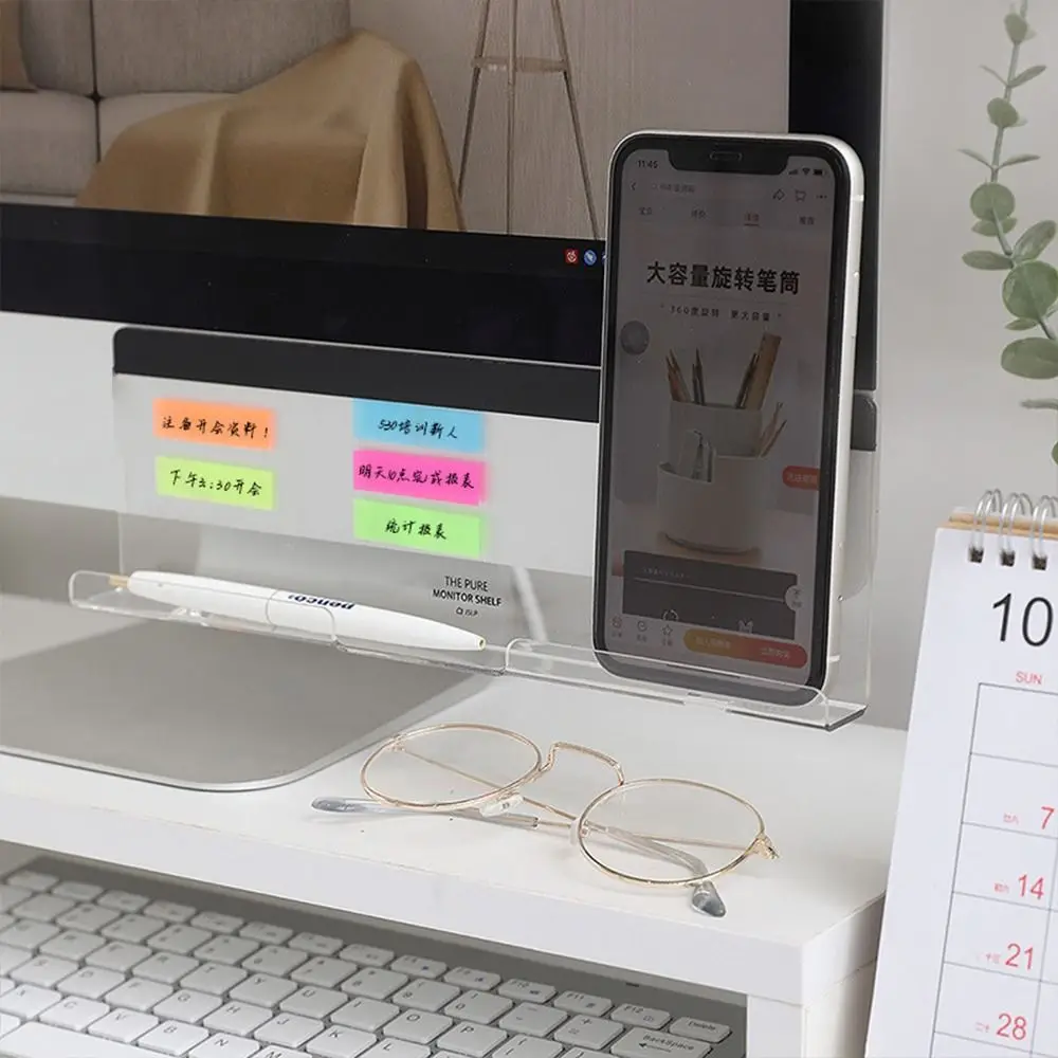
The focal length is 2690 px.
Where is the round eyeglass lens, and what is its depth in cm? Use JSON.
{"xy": [668, 831], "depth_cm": 73.5}
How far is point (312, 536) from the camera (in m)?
0.800
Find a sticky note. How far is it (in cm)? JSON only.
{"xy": [419, 528], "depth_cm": 78.2}
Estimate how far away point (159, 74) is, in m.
0.804
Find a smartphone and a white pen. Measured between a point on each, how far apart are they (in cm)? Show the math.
Smartphone: at (725, 412), depth ≈ 72.4 cm
White pen: at (297, 612), depth ≈ 78.8 cm
Gap across the image ≈ 13.3 cm
Depth gap = 78.8 - 72.4 = 6.4 cm
Straight-line distance = √(gap across the image² + depth gap²) = √(13.3² + 6.4²) = 14.8 cm
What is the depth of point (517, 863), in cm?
71.3
